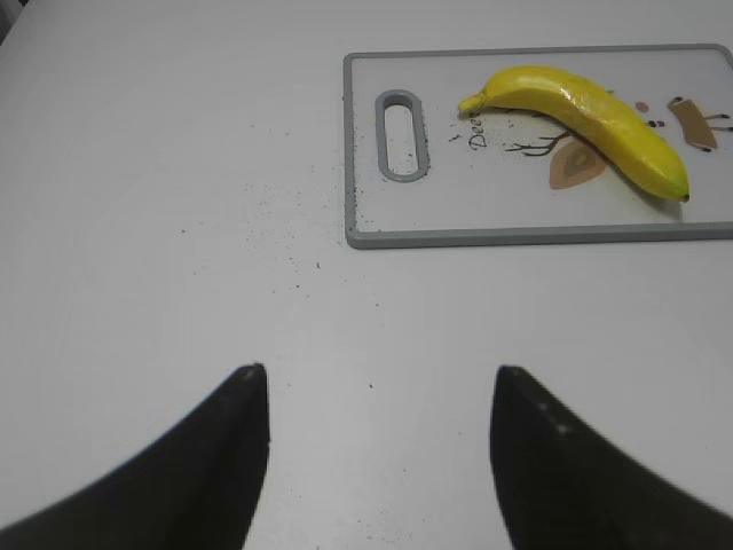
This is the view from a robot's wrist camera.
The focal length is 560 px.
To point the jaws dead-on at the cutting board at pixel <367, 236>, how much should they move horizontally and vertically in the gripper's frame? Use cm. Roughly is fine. 1 to the left, 5 down
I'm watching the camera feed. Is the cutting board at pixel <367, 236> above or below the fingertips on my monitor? above
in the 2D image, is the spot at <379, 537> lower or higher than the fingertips lower
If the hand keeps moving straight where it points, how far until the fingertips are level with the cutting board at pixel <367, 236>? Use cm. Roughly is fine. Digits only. 28
